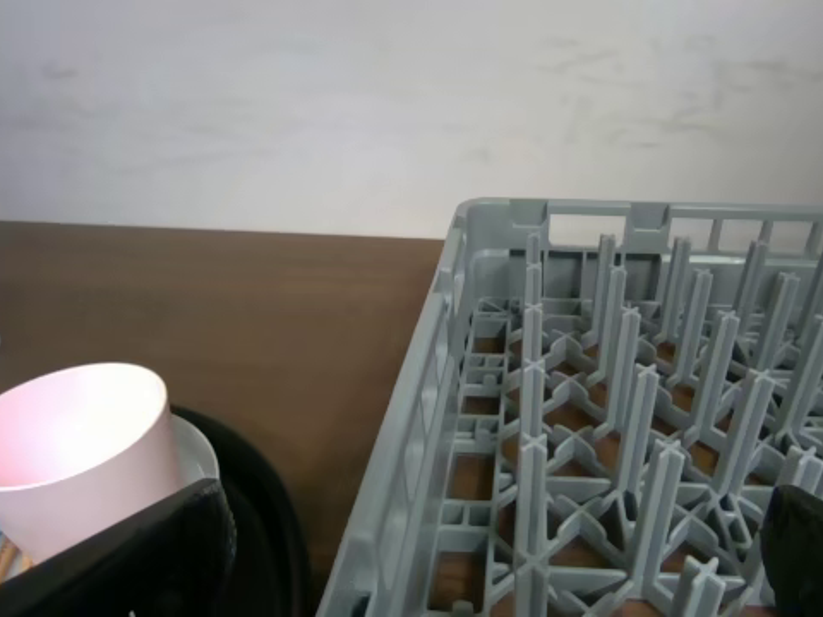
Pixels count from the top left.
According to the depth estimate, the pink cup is 0.26m from the camera.
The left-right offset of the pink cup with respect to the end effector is 0.20m left.
